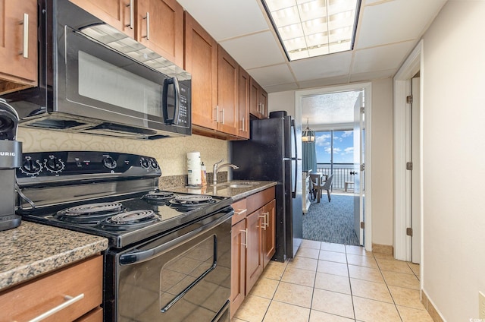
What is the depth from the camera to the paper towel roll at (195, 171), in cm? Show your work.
Edges: (193, 151), (194, 186)
Real size across the view ≈ 29.8 cm
Size in pixels = sqrt((194 - 193)^2 + (186 - 151)^2) = 35 px
Focal length ≈ 230 px
Distance from the camera = focal length * real size / size in pixels = 230 * 29.8 / 35 = 195.8 cm
